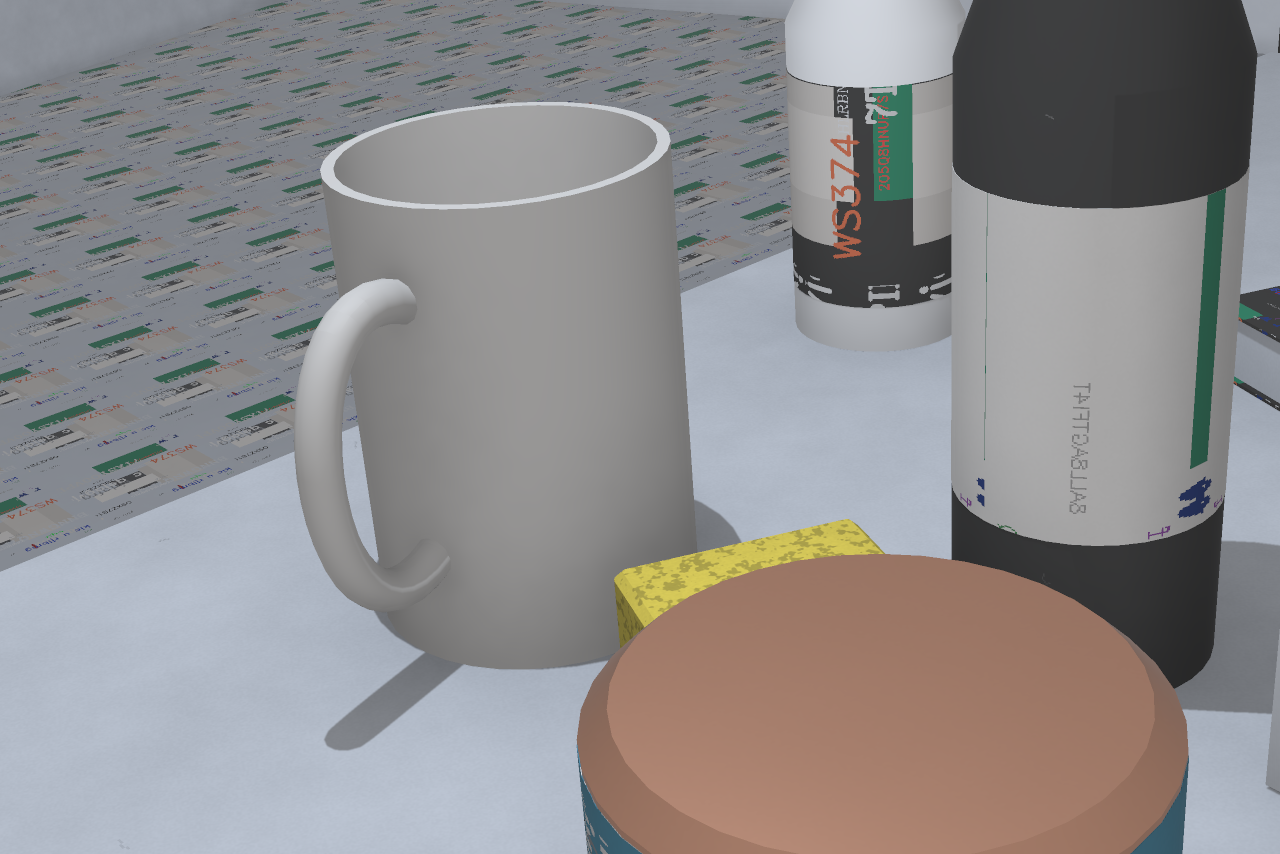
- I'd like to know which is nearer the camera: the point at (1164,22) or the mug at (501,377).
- the point at (1164,22)
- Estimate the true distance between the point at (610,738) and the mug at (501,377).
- roughly 0.192 m
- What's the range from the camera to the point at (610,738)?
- roughly 0.222 m
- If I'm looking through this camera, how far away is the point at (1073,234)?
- roughly 0.364 m
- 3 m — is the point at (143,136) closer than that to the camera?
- no
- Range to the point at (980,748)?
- roughly 0.214 m
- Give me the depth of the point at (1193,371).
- roughly 0.379 m
